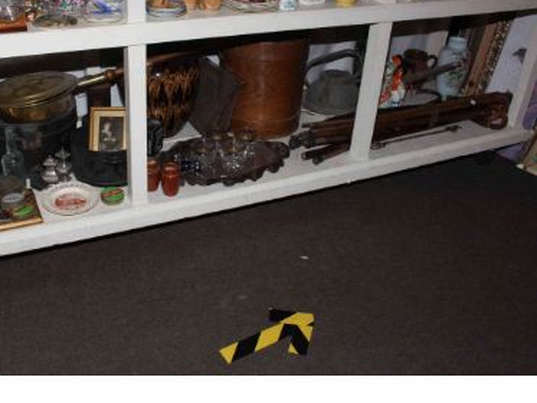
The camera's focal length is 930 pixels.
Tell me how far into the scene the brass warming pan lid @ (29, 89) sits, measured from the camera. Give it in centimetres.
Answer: approximately 285.4 centimetres
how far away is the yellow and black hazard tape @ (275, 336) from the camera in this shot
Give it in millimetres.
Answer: approximately 2644 millimetres
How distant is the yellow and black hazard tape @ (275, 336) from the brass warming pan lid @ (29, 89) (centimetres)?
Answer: approximately 104.4 centimetres
